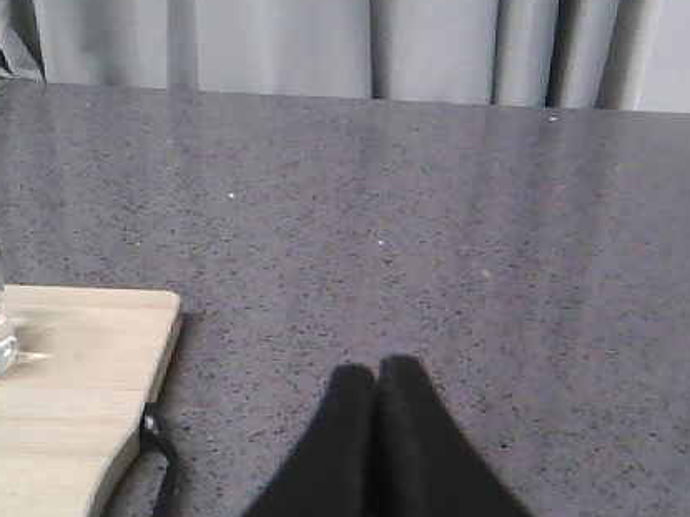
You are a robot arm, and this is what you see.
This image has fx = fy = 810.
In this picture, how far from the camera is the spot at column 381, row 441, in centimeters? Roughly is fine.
That's 10 cm.
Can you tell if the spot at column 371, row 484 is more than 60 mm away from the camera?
Yep
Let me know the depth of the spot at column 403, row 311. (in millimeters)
It's 468 mm away.
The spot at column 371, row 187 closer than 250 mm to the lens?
Nope
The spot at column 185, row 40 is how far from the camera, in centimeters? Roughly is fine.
74 cm, roughly.
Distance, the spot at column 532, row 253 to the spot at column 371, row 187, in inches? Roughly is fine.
Best guess: 5 in.
